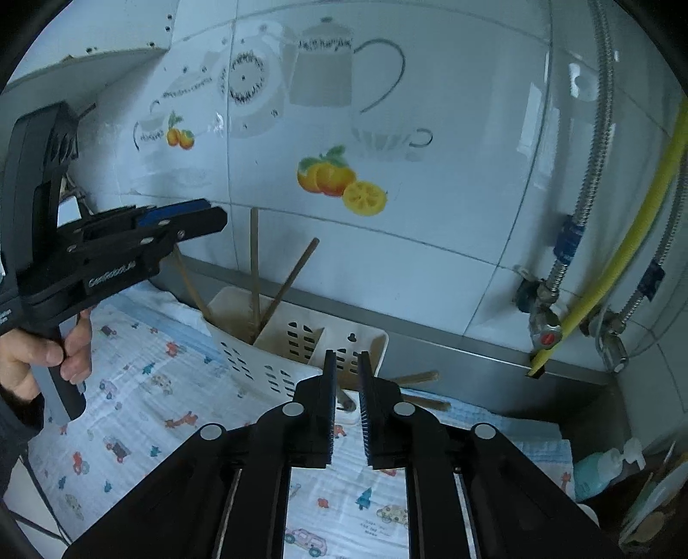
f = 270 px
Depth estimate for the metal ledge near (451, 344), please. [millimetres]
305 millimetres
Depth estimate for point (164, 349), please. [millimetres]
371 millimetres
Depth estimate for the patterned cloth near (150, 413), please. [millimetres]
279 millimetres
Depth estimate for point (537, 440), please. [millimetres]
260 millimetres
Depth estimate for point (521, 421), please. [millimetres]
315 millimetres
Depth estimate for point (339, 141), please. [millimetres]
228 millimetres
